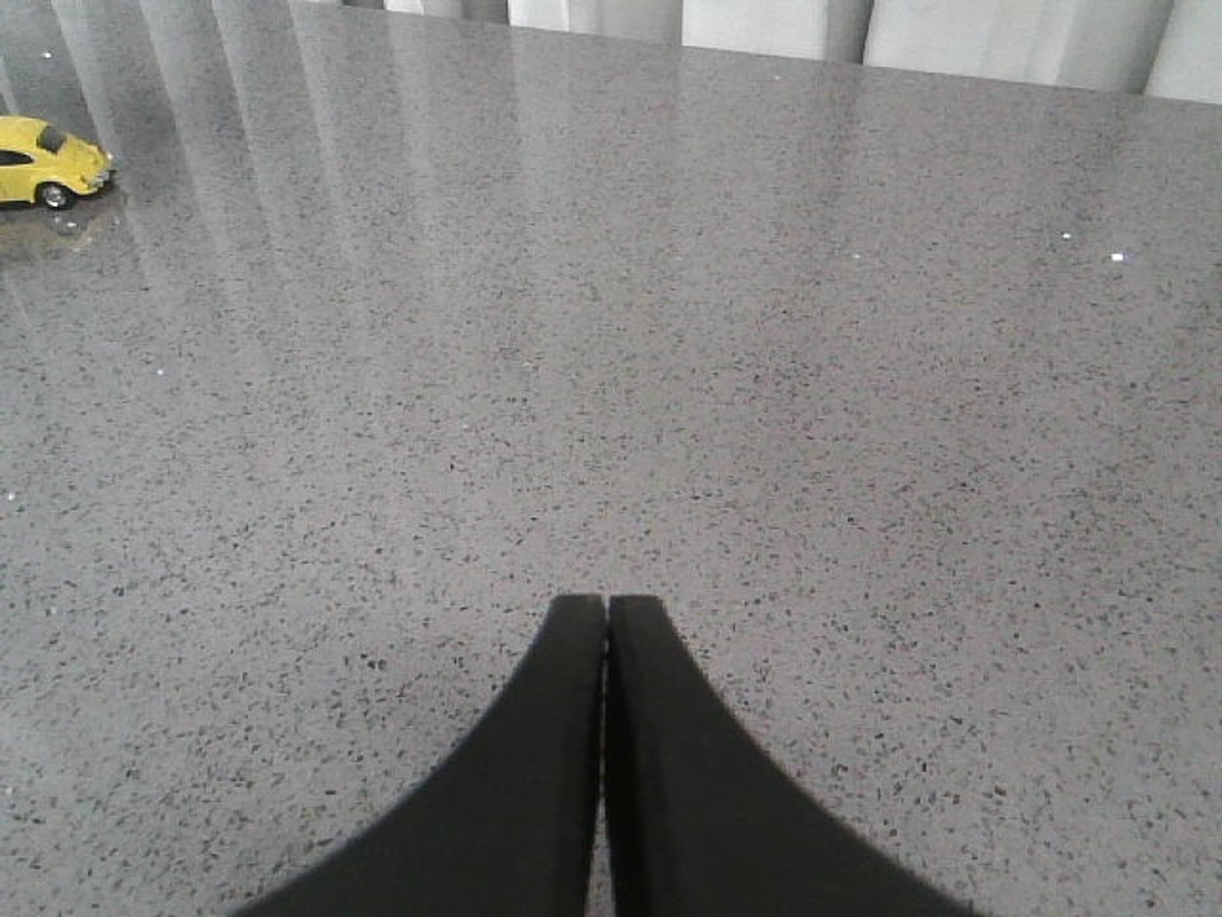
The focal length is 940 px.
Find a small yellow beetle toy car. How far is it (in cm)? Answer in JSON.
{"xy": [48, 167], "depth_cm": 52.9}
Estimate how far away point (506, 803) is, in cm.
7.0
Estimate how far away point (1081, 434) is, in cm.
39.6
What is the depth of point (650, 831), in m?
0.07
